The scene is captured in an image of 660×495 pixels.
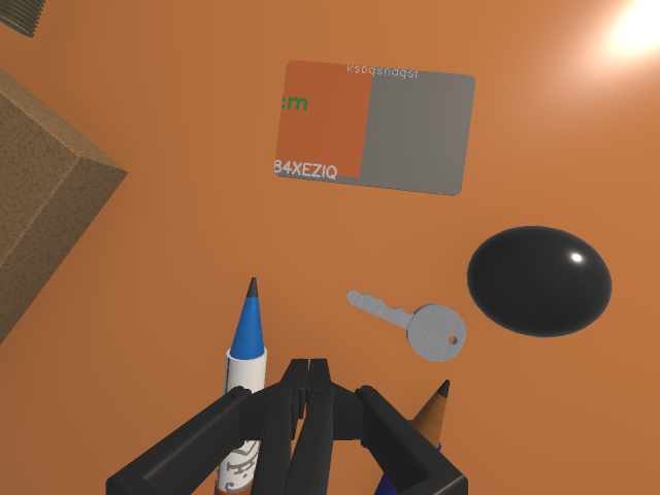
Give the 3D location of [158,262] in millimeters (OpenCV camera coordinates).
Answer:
(-84, 7, 117)

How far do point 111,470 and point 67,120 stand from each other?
6.89 inches

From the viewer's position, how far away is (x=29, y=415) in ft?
0.400

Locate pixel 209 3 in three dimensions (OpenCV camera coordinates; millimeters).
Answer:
(-57, -116, 115)

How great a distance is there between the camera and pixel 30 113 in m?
0.097

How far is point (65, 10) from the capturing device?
11.9 centimetres

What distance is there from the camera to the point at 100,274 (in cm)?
11.9

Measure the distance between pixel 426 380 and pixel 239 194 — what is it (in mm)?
123

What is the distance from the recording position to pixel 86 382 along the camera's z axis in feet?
0.394

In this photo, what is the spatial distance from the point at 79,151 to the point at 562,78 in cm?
20.8

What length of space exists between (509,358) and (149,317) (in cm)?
17.1

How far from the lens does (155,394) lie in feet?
0.388

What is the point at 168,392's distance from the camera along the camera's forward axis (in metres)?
0.118

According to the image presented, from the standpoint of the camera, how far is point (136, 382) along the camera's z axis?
119mm

